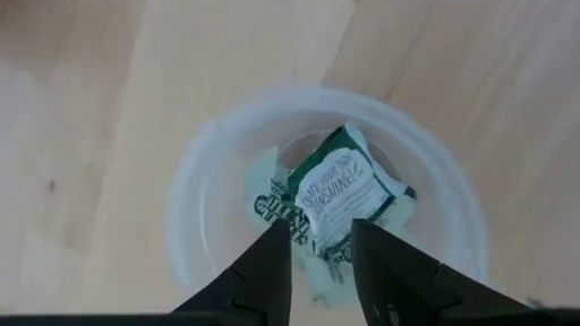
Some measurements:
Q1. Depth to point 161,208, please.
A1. 19.4 cm

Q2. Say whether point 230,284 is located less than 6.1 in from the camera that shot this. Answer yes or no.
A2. yes

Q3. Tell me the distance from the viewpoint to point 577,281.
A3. 14.7 cm

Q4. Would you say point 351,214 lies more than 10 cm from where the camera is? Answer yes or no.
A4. yes

